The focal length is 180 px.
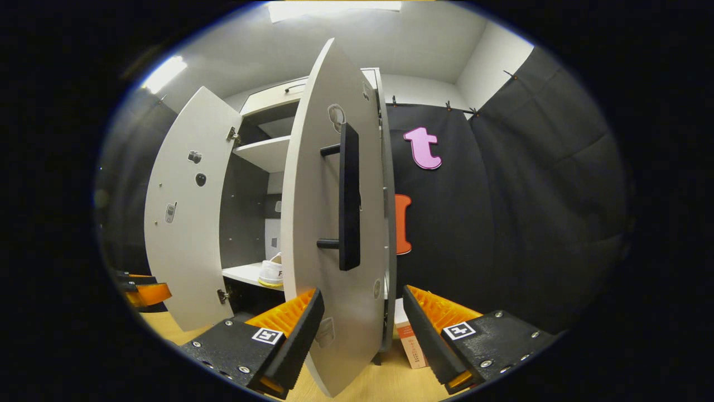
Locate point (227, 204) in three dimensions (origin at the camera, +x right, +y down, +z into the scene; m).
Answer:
(-0.432, -0.003, 0.475)

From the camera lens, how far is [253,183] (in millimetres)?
626

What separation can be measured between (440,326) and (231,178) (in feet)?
2.178

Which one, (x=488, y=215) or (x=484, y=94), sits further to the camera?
(x=484, y=94)

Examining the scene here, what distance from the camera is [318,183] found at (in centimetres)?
17.3

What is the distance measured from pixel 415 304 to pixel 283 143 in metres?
0.550

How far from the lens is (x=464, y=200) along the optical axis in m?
0.768

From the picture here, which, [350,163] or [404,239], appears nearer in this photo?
[350,163]

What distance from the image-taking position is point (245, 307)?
454mm

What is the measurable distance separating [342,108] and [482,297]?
41.48 inches

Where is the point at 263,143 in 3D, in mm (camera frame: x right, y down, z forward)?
(-299, -222, 473)

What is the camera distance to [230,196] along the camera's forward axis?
0.488 m

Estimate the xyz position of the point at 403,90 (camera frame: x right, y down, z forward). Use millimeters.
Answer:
(488, -1408, 1513)

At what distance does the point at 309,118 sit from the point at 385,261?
12.17 inches

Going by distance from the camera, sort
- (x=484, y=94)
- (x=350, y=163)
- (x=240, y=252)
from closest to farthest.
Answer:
(x=350, y=163) → (x=240, y=252) → (x=484, y=94)

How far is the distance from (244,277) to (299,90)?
27.43 inches

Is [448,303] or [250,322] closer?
[250,322]

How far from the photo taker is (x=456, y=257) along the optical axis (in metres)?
0.718

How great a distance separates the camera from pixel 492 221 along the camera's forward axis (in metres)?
0.718

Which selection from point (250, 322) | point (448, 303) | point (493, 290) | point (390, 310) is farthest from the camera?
point (493, 290)

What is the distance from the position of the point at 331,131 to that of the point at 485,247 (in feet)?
2.927

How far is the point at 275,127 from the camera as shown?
2.012 feet

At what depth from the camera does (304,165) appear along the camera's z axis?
0.508 feet
